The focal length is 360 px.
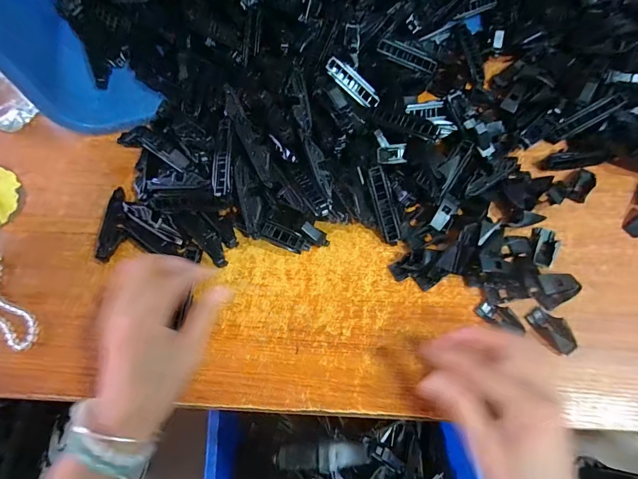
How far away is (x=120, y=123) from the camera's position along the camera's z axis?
1.410ft

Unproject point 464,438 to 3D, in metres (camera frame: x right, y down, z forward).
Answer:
(0.095, 0.131, 0.236)

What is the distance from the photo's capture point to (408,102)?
0.397 m

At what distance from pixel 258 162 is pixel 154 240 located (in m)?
0.129

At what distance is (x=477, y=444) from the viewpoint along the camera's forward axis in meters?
0.230

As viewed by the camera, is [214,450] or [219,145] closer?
[219,145]

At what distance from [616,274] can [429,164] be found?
201 millimetres

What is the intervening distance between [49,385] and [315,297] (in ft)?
0.812

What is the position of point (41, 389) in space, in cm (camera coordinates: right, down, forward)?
(-24.4, 13.2, 31.5)

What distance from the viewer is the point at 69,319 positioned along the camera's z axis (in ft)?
1.093

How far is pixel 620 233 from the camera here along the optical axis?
1.170ft

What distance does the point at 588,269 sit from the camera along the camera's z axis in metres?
0.340

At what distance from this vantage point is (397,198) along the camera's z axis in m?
0.344

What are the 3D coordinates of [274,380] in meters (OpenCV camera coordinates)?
(-0.038, 0.121, 0.307)

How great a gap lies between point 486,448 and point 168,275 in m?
0.245

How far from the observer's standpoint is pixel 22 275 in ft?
1.161

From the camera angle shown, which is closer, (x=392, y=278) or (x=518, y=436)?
(x=518, y=436)

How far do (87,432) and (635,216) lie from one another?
1.663ft

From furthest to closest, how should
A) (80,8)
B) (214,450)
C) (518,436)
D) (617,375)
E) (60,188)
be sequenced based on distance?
(214,450) > (80,8) > (60,188) > (617,375) > (518,436)

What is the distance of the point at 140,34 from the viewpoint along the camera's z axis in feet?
1.458

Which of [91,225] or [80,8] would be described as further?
[80,8]

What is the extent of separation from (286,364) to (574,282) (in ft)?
0.896

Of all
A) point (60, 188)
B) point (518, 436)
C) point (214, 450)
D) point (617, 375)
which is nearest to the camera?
point (518, 436)
